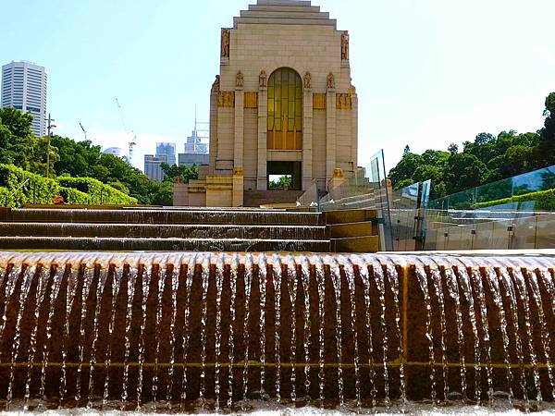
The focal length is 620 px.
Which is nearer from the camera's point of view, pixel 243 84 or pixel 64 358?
pixel 64 358

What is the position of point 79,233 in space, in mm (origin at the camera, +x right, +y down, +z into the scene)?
(-3704, 475, 11578)

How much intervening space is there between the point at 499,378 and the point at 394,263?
1.64 metres

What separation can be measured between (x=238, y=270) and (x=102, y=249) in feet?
16.7

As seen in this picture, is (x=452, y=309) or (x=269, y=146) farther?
(x=269, y=146)

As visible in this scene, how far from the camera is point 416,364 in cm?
650

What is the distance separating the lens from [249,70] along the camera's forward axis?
135 ft

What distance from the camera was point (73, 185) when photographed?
2210 inches

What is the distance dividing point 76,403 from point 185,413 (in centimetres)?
113

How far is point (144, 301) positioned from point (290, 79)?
121ft

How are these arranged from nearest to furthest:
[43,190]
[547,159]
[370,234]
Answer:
[370,234]
[43,190]
[547,159]

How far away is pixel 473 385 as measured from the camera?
646cm

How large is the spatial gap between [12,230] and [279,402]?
7.53m

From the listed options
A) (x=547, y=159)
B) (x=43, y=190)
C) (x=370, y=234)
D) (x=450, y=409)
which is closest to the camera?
(x=450, y=409)

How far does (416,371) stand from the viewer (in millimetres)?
6492

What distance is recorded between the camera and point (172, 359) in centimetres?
634

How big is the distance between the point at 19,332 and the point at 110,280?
1.04 m

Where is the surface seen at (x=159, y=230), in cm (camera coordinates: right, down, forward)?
(-224, 43, 1179)

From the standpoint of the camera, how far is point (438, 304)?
6.48 m

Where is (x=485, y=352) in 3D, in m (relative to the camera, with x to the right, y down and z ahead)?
(2.18, 1.52, 6.51)

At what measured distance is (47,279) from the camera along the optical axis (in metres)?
6.27

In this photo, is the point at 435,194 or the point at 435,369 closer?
the point at 435,369

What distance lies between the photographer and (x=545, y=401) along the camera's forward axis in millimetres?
6391
